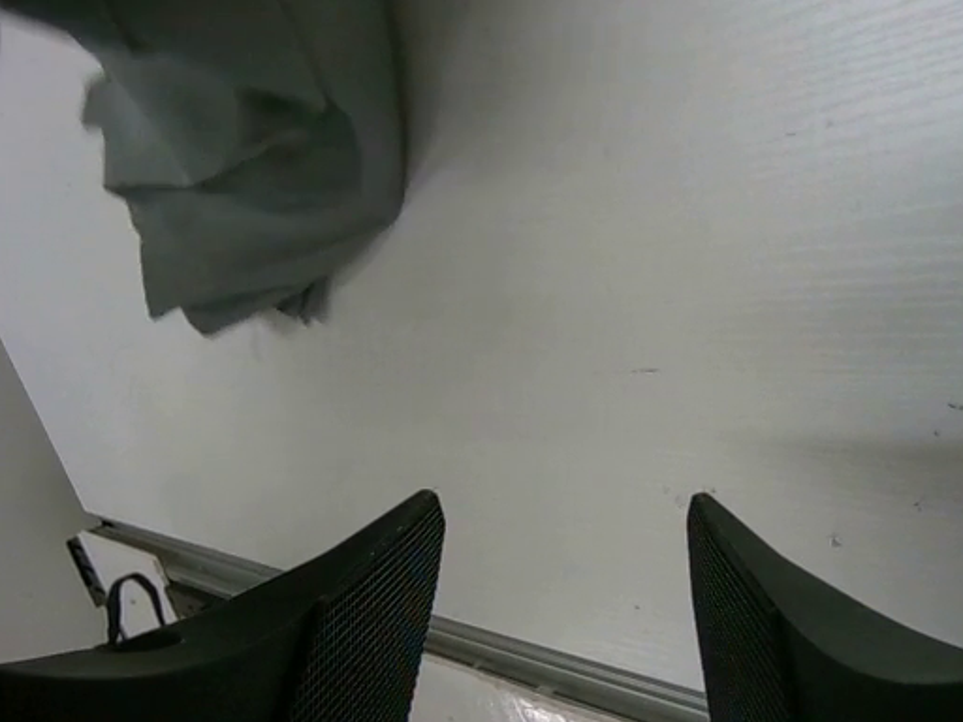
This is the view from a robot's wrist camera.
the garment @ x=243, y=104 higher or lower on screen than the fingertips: higher
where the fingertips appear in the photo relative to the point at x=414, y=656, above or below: above
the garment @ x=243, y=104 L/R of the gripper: left
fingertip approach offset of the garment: 7 inches
